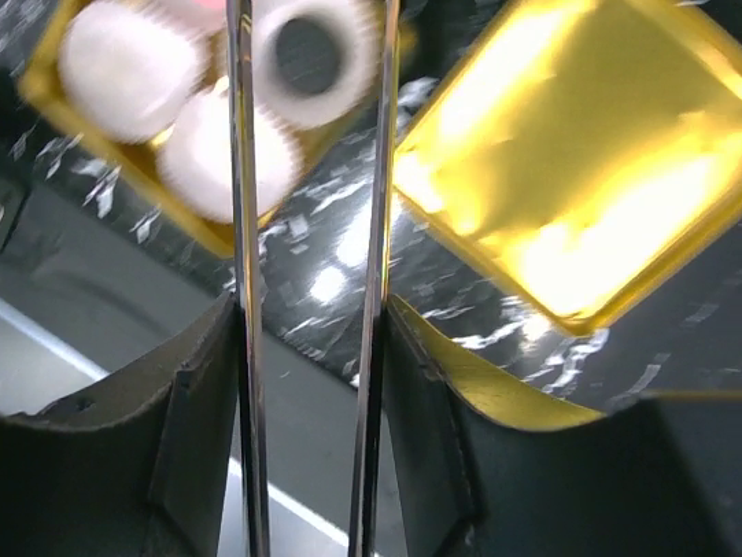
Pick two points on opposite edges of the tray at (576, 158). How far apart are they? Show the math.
True span ≈ 17.7 cm
Edges: (476, 46), (709, 241)
Apparent span = √((709 − 476)² + (241 − 46)²) = 304 px
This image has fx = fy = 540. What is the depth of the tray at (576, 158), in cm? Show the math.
Depth = focal length × true span / apparent span = 540 × 17.7 / 304 = 31.4 cm
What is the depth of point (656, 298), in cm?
33.8
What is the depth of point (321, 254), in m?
0.37
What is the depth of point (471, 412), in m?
0.07
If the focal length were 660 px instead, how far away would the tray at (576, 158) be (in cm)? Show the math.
Depth = focal length × true span / apparent span = 660 × 17.7 / 304 = 38.4 cm
